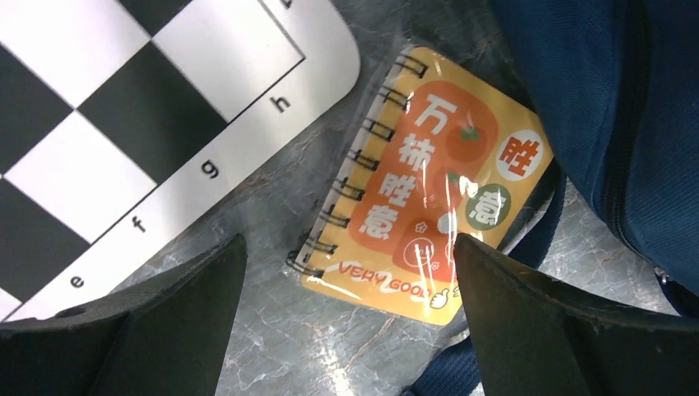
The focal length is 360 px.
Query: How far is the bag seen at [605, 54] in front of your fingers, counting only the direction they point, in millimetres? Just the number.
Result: 14
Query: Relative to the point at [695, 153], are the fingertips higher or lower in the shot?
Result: lower
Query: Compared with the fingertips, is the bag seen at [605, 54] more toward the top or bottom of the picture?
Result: top
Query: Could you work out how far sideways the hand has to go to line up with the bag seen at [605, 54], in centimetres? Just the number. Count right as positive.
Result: 7
